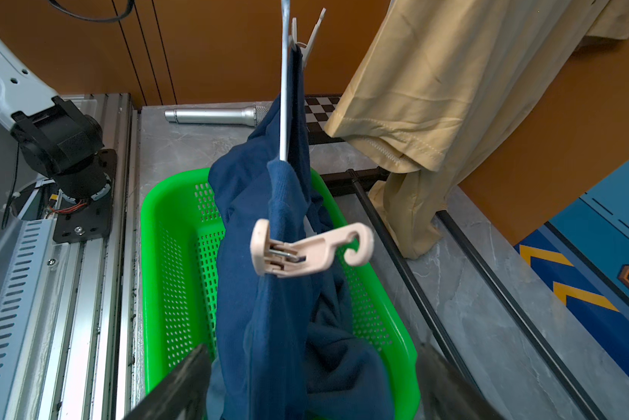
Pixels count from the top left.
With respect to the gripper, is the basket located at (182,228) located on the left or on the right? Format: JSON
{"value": "left"}
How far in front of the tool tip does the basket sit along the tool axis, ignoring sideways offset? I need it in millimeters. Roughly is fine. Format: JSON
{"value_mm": 288}
